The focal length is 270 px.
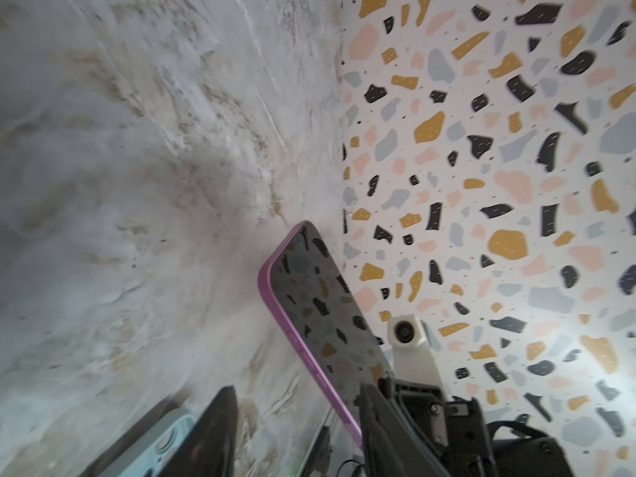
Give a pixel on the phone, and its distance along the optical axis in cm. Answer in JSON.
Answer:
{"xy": [320, 305], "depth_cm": 15.3}

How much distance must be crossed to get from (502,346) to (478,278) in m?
0.135

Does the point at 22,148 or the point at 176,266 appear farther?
the point at 176,266

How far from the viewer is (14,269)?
3.65 inches

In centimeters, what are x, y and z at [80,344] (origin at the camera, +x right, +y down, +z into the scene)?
(-10.8, 4.4, 11.2)

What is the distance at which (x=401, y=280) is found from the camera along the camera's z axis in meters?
0.590

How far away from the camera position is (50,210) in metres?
0.104

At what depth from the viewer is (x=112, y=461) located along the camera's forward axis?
12.4 centimetres

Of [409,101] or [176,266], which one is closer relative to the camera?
[176,266]

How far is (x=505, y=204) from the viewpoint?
0.522m

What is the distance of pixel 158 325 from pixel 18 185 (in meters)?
0.088

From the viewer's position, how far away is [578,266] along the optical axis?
50.5 centimetres

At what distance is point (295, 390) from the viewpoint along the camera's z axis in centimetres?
33.1

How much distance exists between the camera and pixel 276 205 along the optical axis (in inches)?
11.12

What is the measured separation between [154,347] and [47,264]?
0.225 feet

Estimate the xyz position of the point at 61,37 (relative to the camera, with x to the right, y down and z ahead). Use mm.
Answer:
(-107, -79, 109)

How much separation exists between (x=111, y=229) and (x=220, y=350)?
116mm

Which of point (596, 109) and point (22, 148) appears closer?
point (22, 148)
